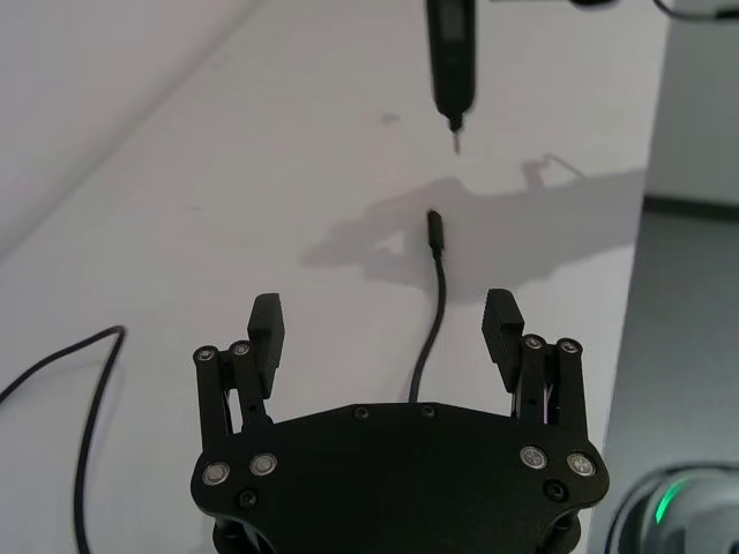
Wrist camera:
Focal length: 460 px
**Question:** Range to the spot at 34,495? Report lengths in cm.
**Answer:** I'd say 29.3 cm.

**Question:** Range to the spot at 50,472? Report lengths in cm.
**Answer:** I'd say 30.2 cm.

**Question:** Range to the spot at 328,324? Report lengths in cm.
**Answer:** I'd say 34.0 cm.

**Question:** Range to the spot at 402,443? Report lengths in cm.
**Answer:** I'd say 11.5 cm.

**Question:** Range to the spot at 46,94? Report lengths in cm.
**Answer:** I'd say 43.1 cm.

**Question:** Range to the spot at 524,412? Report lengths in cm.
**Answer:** I'd say 13.9 cm.

